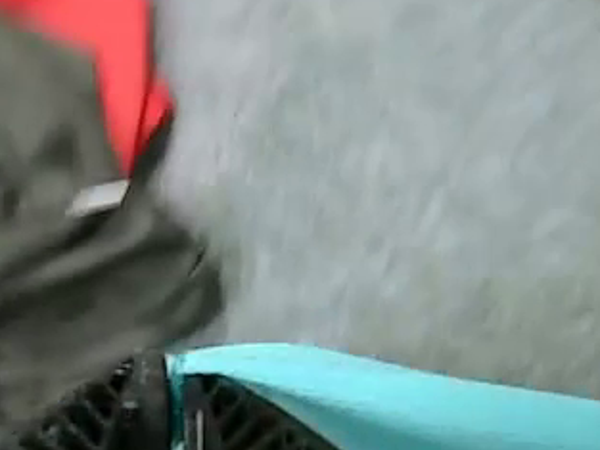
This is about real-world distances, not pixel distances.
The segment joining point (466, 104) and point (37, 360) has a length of 20 centimeters.
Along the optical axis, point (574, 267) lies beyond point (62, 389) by 5 centimeters.
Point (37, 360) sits 29 centimeters from the camera.
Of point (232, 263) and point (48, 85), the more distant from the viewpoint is point (232, 263).
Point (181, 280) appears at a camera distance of 30 centimeters.
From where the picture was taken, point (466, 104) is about 37 centimeters away.
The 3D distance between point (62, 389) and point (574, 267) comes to 20 centimeters.
